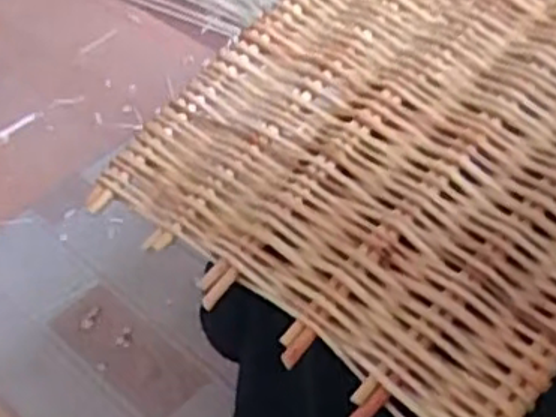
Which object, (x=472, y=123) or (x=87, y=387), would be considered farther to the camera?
(x=87, y=387)

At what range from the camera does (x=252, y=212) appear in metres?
0.495

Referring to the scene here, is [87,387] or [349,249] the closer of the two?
[349,249]

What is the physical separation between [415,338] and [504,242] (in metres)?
0.069

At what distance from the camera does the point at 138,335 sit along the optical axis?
991 mm

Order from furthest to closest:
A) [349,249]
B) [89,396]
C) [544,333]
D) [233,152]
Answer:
[89,396], [233,152], [349,249], [544,333]

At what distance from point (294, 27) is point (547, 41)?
0.153 meters

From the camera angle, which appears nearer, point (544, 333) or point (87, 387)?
point (544, 333)

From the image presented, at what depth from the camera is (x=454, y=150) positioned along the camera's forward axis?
0.487 meters

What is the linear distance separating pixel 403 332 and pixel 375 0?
0.716 ft

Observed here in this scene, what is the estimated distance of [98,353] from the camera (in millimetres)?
974

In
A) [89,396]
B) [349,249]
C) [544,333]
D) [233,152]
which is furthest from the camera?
[89,396]

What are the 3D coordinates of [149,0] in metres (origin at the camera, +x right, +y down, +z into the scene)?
(-0.194, -0.309, 1.325)

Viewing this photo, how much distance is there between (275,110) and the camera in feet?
1.739

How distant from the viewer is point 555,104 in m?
0.493

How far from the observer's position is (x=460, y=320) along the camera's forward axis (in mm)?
441

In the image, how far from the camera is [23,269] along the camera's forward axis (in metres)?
1.045

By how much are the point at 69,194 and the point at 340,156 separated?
701 mm

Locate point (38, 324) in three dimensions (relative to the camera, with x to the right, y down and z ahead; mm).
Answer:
(-277, 134, 987)

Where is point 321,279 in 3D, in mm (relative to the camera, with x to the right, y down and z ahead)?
(23, 39, 464)

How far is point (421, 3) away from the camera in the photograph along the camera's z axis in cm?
56.2

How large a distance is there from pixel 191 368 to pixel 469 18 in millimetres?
552

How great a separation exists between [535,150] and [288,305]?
15.9 centimetres
